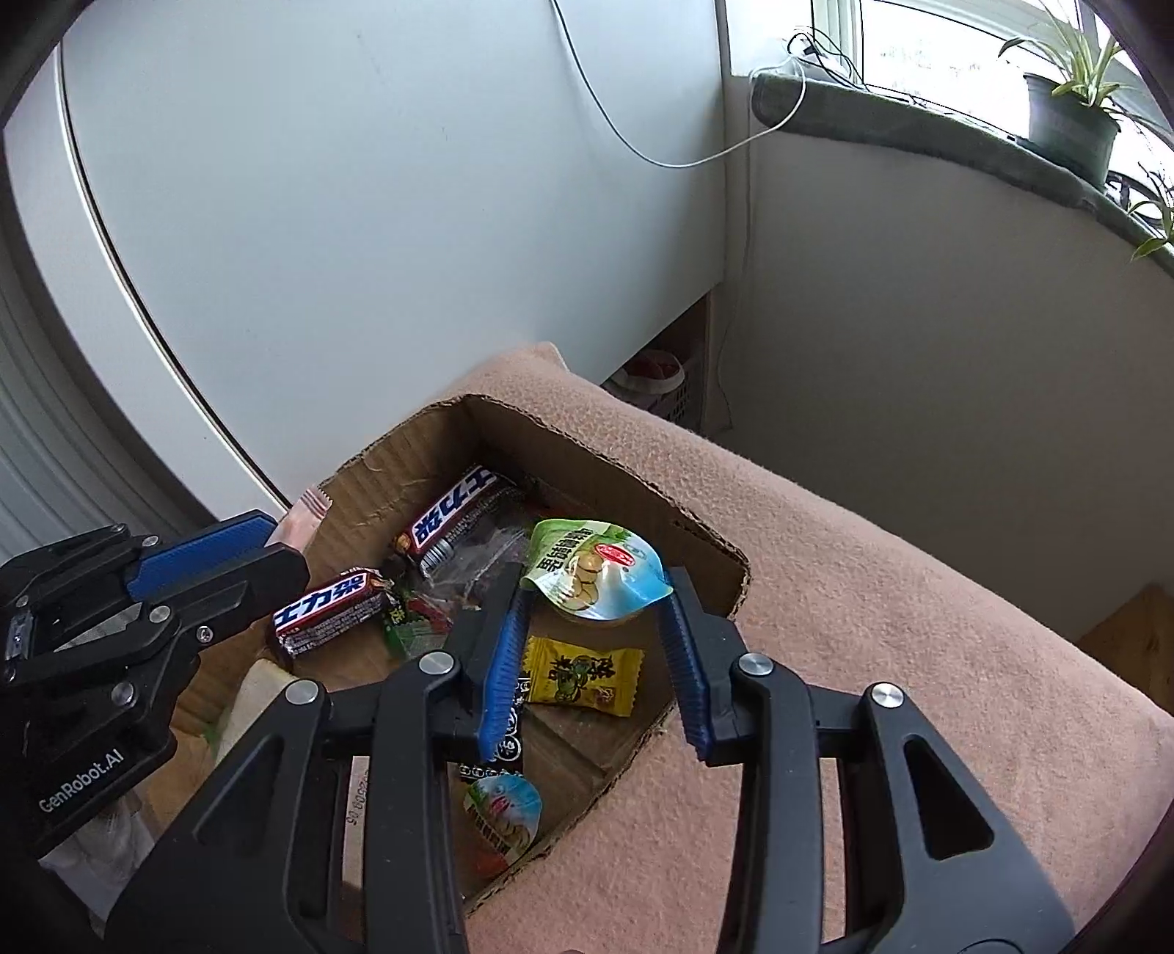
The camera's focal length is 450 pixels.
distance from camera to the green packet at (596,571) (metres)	0.106
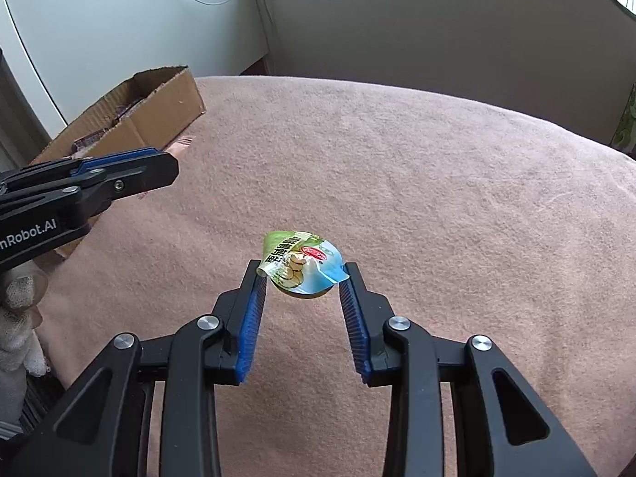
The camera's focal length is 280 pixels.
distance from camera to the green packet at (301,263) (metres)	0.105
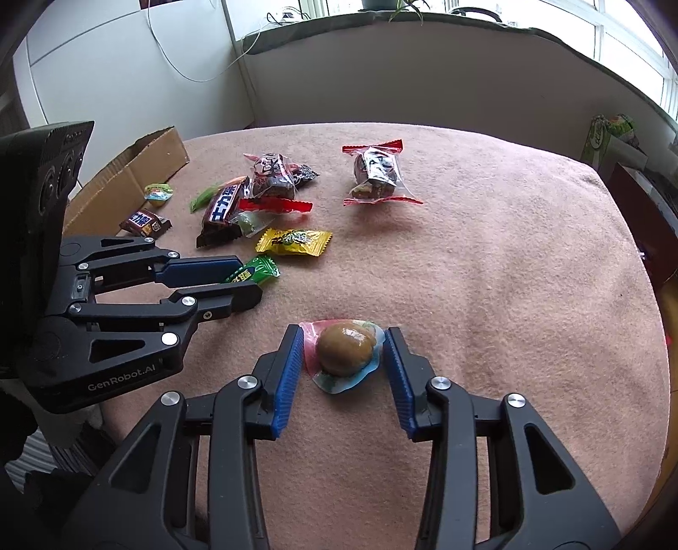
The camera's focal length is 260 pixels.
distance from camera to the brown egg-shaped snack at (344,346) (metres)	0.108
